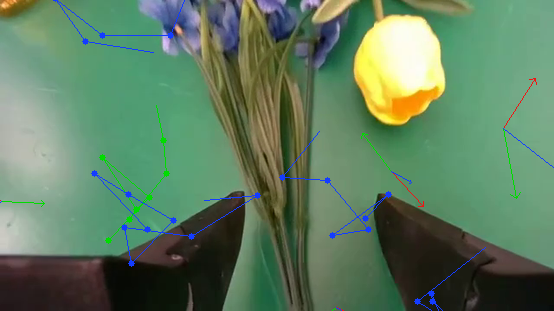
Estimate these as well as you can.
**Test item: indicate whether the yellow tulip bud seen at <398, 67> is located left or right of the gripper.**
Right

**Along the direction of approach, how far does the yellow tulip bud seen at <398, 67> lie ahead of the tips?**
Approx. 0.8 inches

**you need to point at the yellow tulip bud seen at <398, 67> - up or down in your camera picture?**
Up

